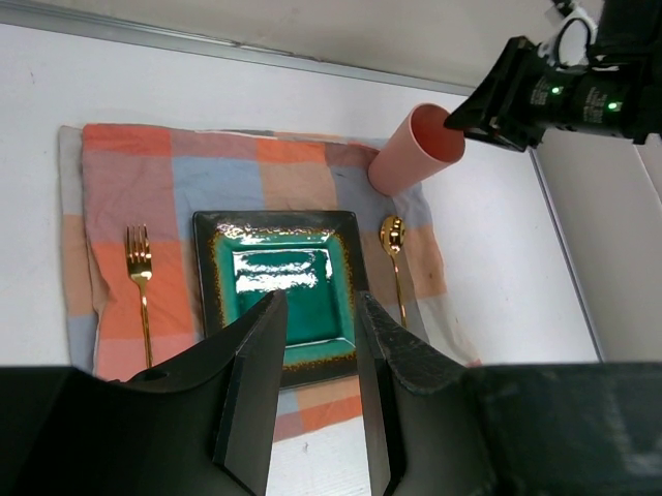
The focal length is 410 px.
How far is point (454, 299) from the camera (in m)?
0.599
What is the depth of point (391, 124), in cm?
65.4
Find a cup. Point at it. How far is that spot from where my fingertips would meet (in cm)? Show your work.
Where the fingertips would meet: at (318, 297), depth: about 14.9 cm
Cup: at (414, 148), depth: about 49.3 cm
Ahead = object depth - fingertip depth = 49.3 - 14.9 = 34.4 cm
Right of the fingertips: about 10.4 cm
Down from the fingertips: about -14.5 cm
Distance = sqrt(ahead^2 + right^2 + down^2) = sqrt(34.4^2 + 10.4^2 + (-14.5)^2) = 38.8 cm
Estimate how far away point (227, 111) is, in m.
0.531
